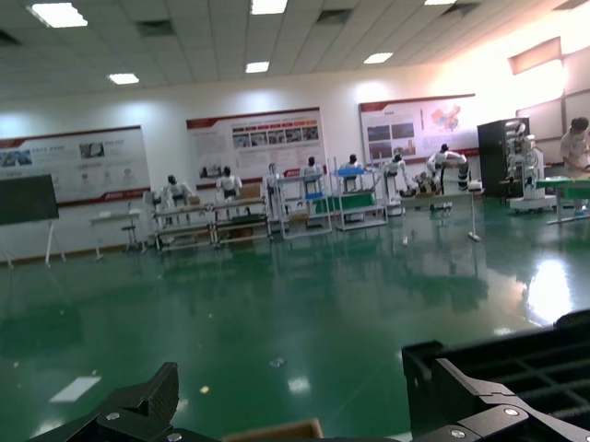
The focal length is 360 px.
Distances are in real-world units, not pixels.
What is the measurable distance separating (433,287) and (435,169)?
2.480 meters

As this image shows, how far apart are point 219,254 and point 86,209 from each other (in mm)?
3194

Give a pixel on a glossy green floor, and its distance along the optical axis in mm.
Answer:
(277,305), 3393 mm

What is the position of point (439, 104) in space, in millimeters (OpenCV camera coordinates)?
(3217, -2524, 7890)

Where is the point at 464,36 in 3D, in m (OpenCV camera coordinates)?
(3.161, -3.376, 6.595)

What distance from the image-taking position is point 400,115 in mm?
7799

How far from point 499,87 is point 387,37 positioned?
3.401 m

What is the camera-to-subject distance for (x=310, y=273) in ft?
14.185

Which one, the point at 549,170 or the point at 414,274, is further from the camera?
the point at 549,170

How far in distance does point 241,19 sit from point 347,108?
3204 millimetres

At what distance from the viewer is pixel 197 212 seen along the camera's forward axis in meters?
6.761

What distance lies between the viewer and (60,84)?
667.9 centimetres

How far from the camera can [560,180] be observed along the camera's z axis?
5.169 meters

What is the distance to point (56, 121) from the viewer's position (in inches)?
279.87

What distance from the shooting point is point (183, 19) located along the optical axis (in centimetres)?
504.5

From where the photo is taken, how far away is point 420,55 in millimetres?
7330

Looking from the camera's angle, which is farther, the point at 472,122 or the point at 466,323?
the point at 472,122

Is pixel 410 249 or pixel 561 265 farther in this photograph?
pixel 410 249
